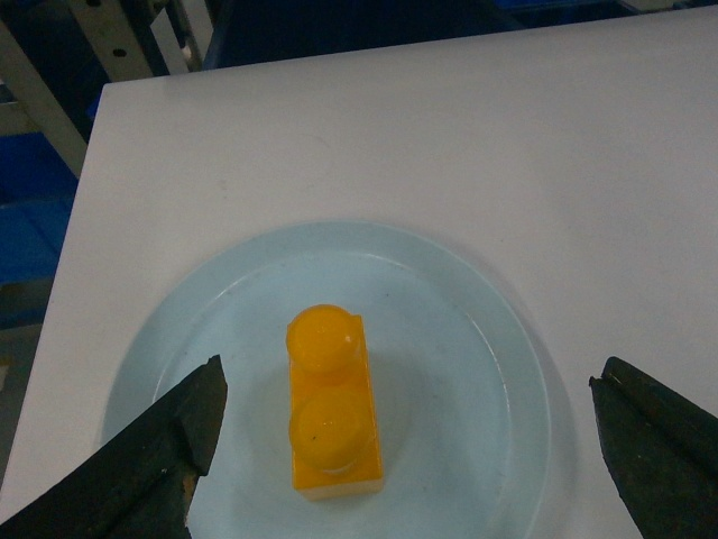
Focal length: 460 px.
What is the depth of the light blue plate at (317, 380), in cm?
19.8
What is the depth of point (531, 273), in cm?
23.8
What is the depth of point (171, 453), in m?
0.079
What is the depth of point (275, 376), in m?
0.207
